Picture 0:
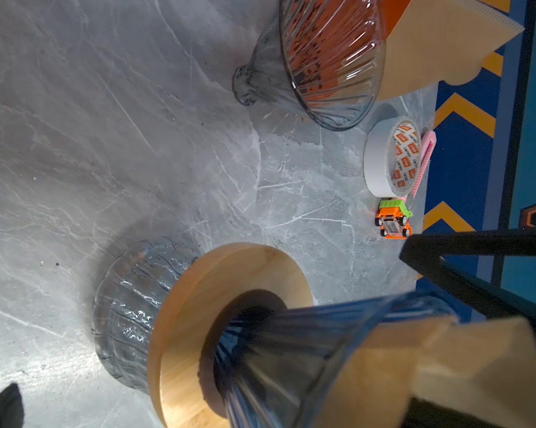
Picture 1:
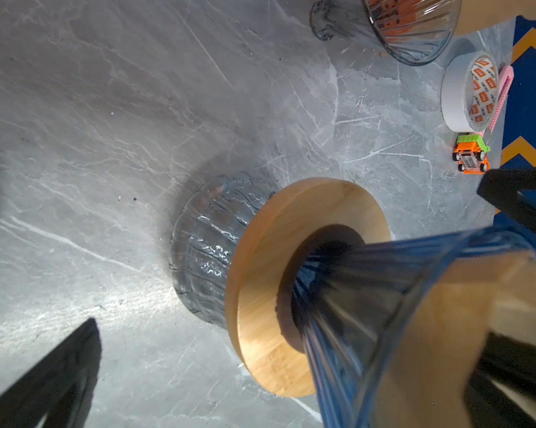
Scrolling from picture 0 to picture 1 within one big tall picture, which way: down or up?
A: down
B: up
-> A: down
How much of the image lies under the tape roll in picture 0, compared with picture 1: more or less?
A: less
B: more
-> A: less
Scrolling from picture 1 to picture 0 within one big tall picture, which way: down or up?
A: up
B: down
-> A: up
